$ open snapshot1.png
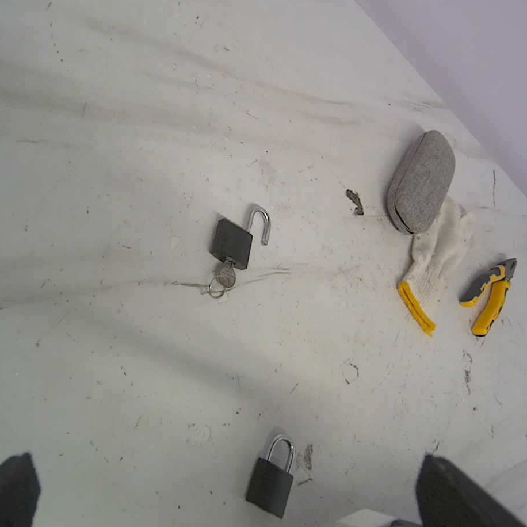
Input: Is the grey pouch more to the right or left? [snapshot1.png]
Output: Right
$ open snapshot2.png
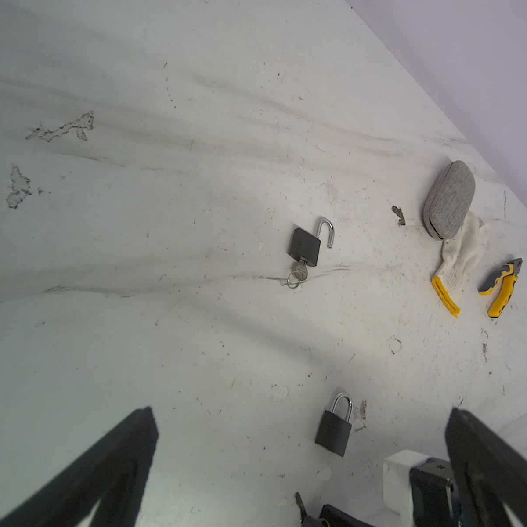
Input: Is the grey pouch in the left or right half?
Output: Right
